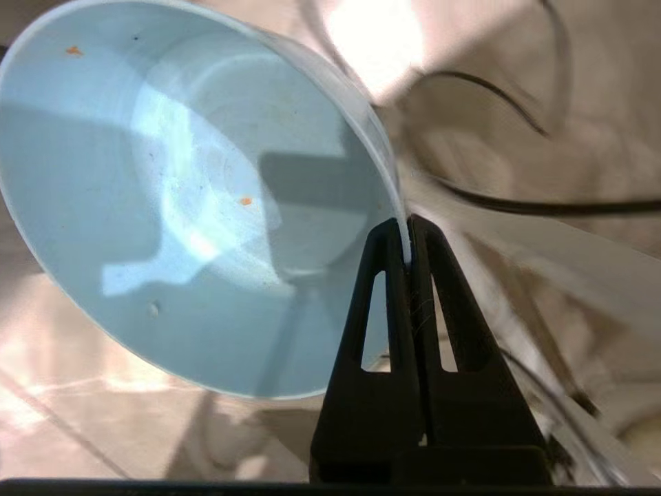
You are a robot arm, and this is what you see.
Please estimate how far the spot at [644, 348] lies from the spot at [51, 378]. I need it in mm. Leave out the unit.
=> 919
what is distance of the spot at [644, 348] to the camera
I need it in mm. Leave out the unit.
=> 738
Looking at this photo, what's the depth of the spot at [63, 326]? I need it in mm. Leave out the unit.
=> 548
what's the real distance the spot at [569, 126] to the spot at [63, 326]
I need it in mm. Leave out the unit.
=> 703
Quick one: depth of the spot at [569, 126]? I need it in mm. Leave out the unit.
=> 587
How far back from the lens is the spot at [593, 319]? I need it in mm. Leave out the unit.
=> 699
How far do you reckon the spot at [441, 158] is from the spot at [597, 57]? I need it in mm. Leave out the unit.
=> 259
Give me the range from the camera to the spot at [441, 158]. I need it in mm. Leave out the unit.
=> 572
